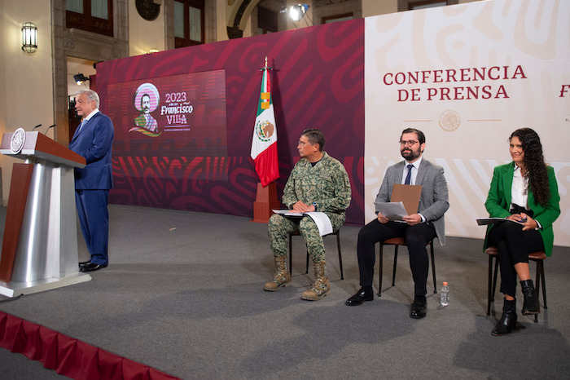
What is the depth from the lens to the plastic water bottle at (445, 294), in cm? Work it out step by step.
Edges: (445, 281), (444, 307)
Real span across the view ≈ 15.4 cm
Apparent span = √((445 - 444)² + (307 - 281)²) = 26 px
Focal length ≈ 500 px
Distance = focal length · real span / apparent span = 500 · 15.4 / 26 = 296.2 cm
